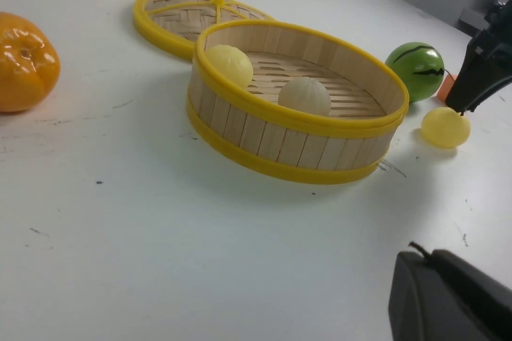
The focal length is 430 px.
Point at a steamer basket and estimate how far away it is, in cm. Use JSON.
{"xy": [301, 147], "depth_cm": 36.6}
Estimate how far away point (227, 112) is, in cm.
37.1
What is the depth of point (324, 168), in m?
0.383
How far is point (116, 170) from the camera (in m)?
0.345
